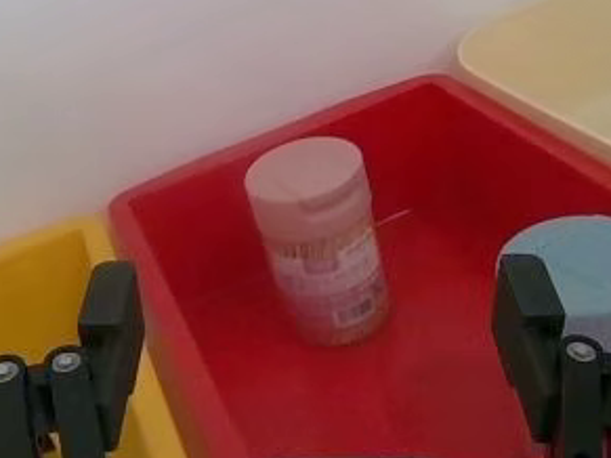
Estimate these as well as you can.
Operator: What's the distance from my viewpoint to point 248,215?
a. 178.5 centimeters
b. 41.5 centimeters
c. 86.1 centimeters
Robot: b. 41.5 centimeters
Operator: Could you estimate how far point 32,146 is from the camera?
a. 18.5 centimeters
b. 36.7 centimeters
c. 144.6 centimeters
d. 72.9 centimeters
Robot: b. 36.7 centimeters
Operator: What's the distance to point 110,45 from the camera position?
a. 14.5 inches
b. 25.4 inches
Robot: a. 14.5 inches
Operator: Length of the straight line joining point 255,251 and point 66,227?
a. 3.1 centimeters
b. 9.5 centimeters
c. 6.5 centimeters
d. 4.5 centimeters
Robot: b. 9.5 centimeters
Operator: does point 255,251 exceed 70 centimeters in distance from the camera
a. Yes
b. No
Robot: b. No
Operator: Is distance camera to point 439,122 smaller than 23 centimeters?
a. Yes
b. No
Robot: b. No
